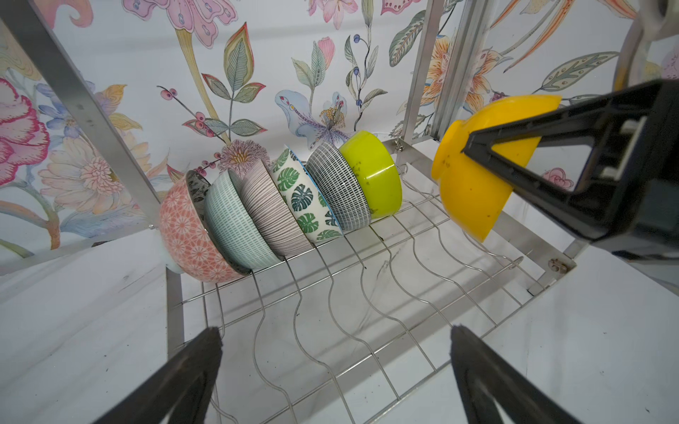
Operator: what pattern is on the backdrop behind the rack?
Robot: Colourful flowers and leaves on white
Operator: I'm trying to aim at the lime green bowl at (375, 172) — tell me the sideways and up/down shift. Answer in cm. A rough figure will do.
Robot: Right: 5 centimeters and up: 0 centimeters.
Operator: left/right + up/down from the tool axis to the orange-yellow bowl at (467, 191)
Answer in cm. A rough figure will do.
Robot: Right: 10 centimeters and up: 2 centimeters.
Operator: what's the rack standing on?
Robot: It's on a white surface with faint grey marbling.
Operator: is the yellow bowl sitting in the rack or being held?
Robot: It's held up off the rack by a black gripper.
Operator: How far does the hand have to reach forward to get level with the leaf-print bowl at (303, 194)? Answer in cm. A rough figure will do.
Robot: 15 centimeters.
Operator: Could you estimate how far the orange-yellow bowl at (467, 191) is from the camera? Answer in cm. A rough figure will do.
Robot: 17 centimeters.
